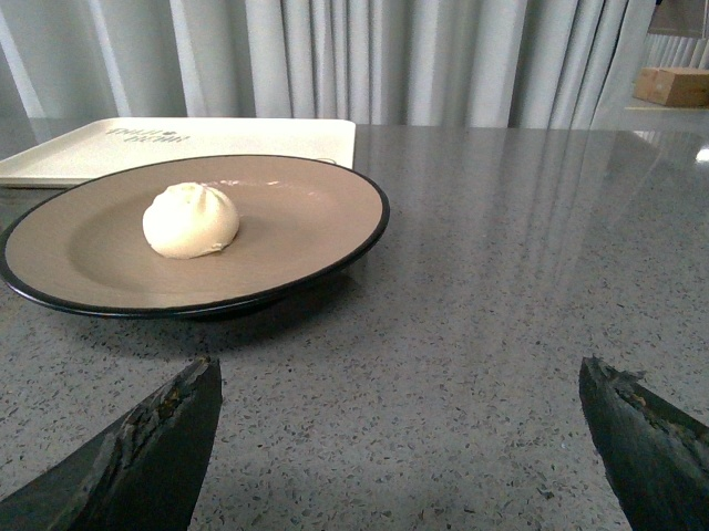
the bun width, estimated (millimetres)	56
estimated 3D distance, the tray at (255, 138) to the bun at (191, 219) (millimetres)	355
nearer the camera, the plate or the tray	plate
